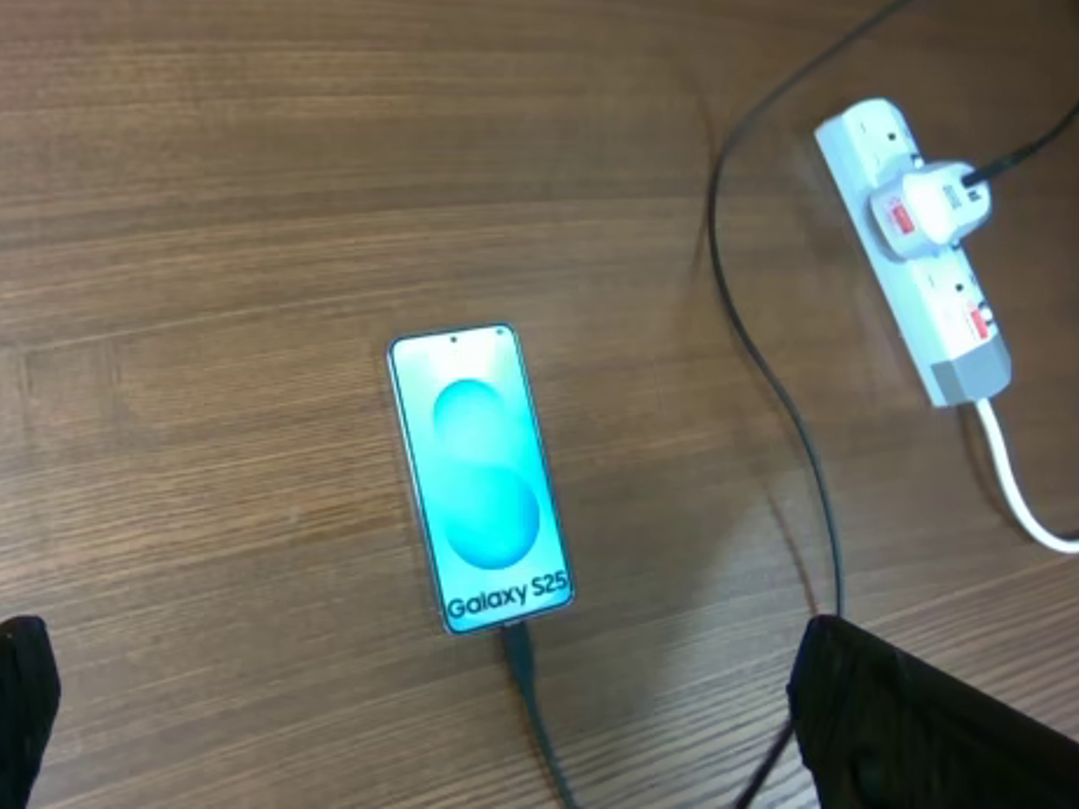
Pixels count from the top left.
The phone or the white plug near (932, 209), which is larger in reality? The phone.
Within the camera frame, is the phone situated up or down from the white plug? Down.
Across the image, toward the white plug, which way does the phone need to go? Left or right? Right.
